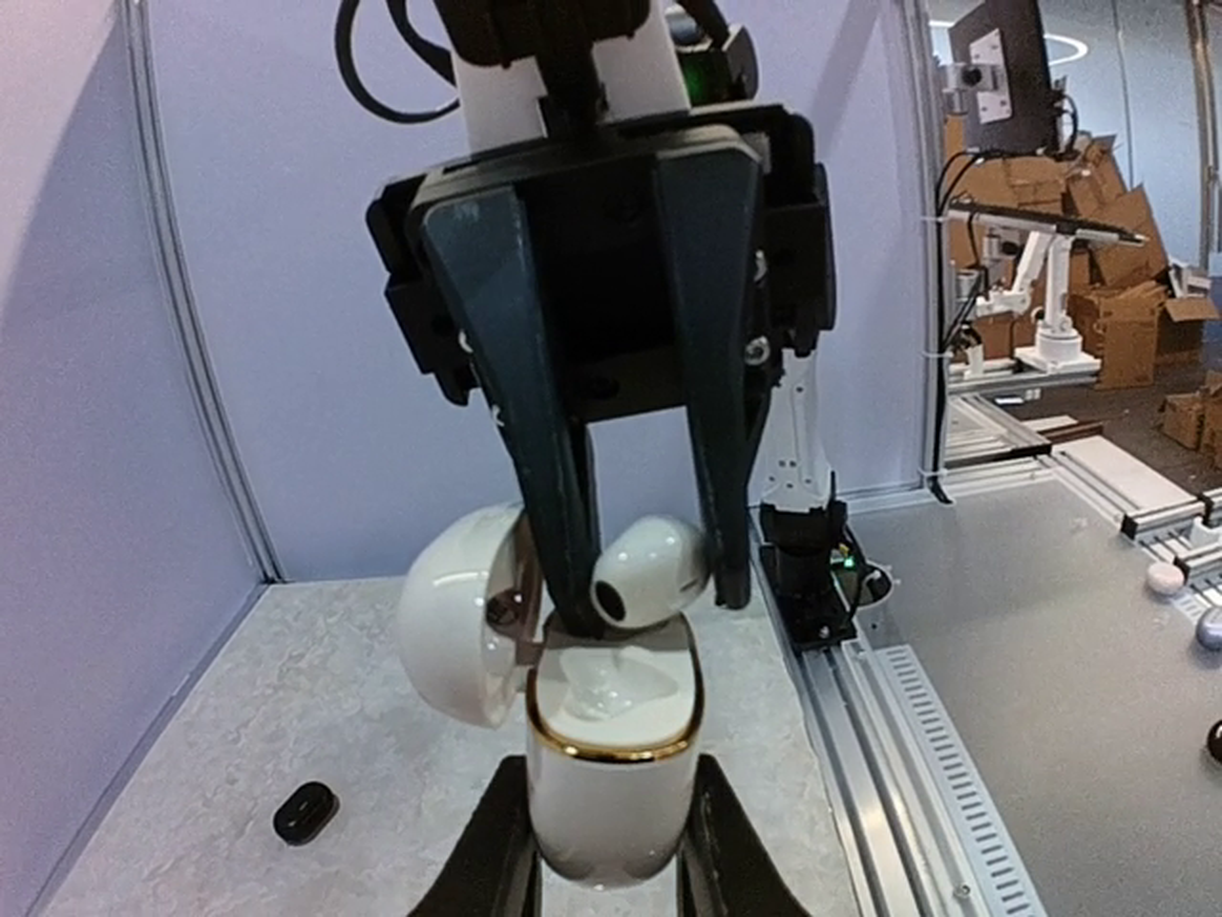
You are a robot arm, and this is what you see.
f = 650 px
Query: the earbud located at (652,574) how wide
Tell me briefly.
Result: The earbud located at (652,574) is approximately 18 millimetres in width.
